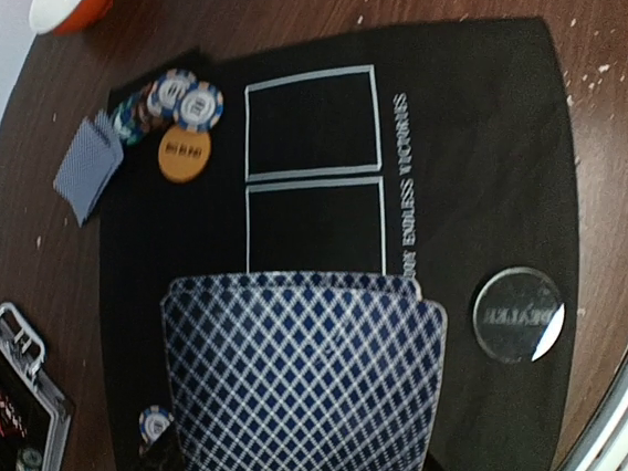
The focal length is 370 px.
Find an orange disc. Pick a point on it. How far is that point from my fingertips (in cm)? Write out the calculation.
Where the fingertips would meet: at (288, 432), depth ~ 9.3 cm
Orange disc: at (184, 150), depth ~ 27.7 cm
Forward = object depth - fingertip depth = 27.7 - 9.3 = 18.4 cm
Right of the fingertips ~ -7.9 cm
Down from the fingertips ~ -12.3 cm
Distance = sqrt(forward**2 + right**2 + down**2) = sqrt(18.4**2 + (-7.9)**2 + (-12.3)**2) = 23.5 cm
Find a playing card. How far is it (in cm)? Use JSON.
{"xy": [307, 386], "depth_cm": 7.2}
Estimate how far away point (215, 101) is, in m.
0.268
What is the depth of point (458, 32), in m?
0.206
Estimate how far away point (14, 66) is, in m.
0.373
